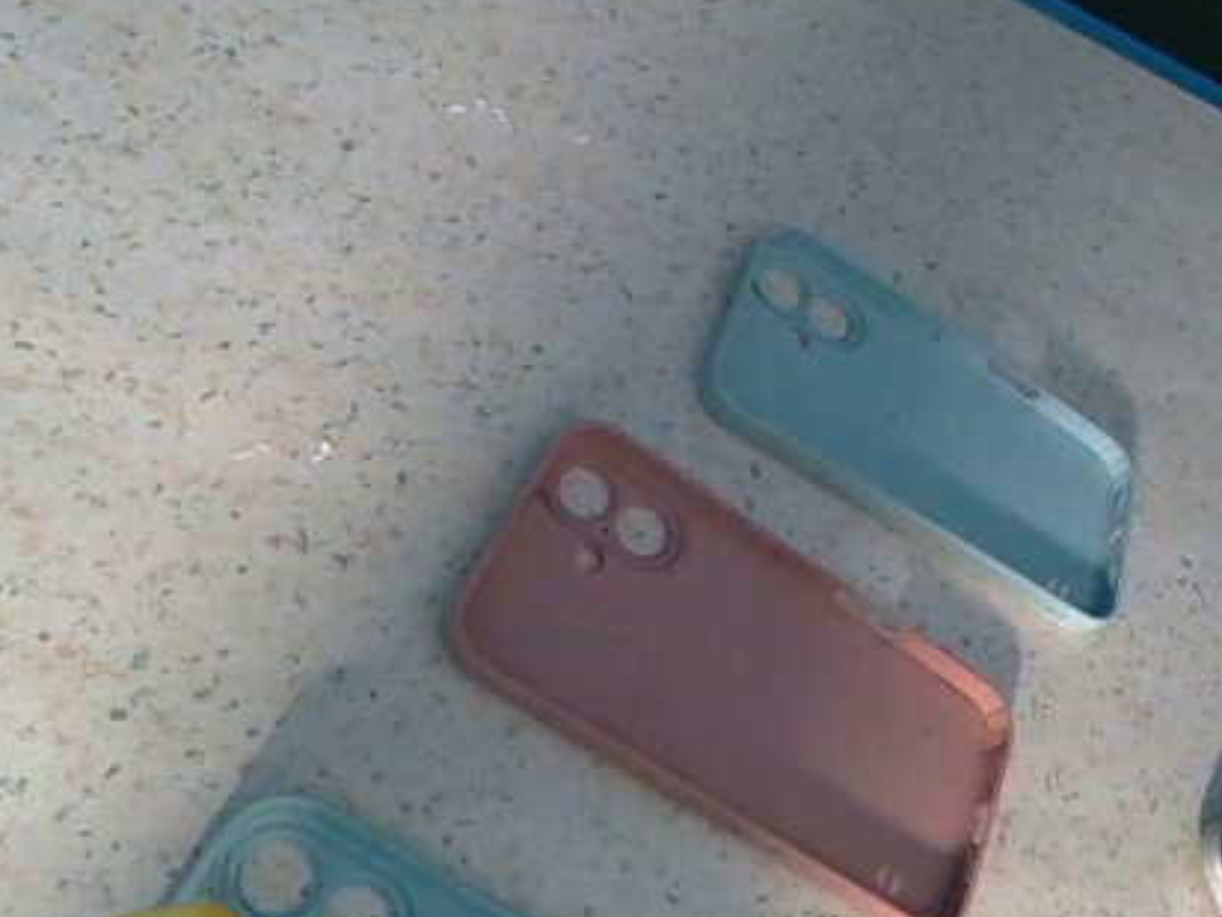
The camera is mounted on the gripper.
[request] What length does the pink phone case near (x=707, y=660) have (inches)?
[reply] Around 5.9 inches long.
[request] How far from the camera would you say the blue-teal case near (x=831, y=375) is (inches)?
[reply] 13.7 inches, roughly.
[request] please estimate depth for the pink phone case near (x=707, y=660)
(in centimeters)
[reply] Looks like 29.1 centimeters.
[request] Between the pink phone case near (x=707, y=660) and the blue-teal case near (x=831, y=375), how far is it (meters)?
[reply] Estimated: 0.104 meters.
